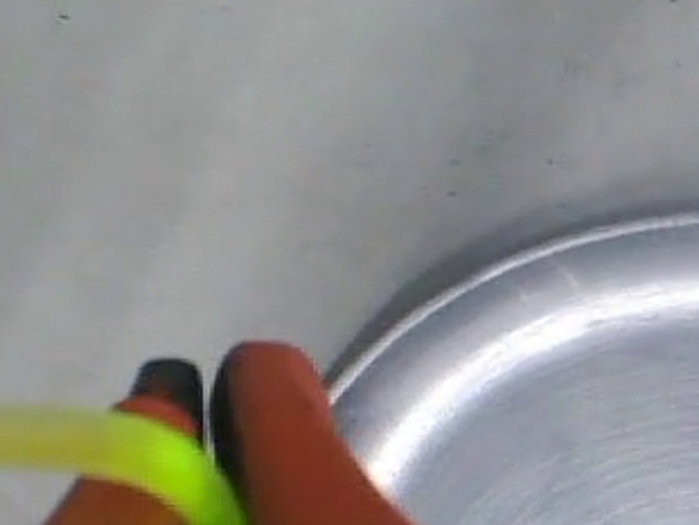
Point (258, 303) has a depth from the camera of thirty-two centimetres.
The distance from point (587, 75) to point (609, 395) is eight centimetres.
The camera sees point (587, 75) at a depth of twenty-eight centimetres.
In this image, the depth of point (528, 163) is roughly twenty-nine centimetres.
Point (73, 242) appears at a camera distance of thirty-four centimetres.
From the lens, point (609, 395) is about twenty-eight centimetres away.
The z-distance from the camera to point (605, 363) is twenty-eight centimetres.
